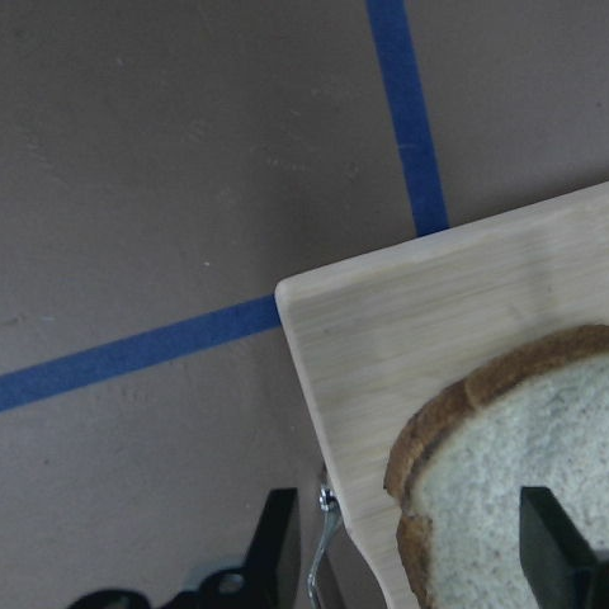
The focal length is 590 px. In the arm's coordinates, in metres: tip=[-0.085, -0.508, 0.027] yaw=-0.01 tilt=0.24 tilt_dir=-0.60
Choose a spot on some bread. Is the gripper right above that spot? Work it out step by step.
Bread: at (585, 412)
Going straight down, the gripper lands at: (403, 508)
Gap right in the image: about 0.055 m
Gap up in the image: about 0.023 m
Image right, in the arm's axes = (cos(yaw), sin(yaw)) = (cos(-0.01), sin(-0.01)) = (1.000, -0.010)
Image up, in the arm's axes = (-sin(yaw), cos(yaw)) = (0.010, 1.000)
Move = gap right * image right + gap up * image up = 0.055 * (1.000, -0.010) + 0.023 * (0.010, 1.000) = (0.055, 0.022) m
New position = tip + move = (-0.085, -0.508) + (0.055, 0.022) = (-0.030, -0.486) m
Distance to move = sqrt(0.055^2 + 0.022^2) = 0.059 m
Lined up (within 0.02 m)? 0.059 >= 0.02, so no
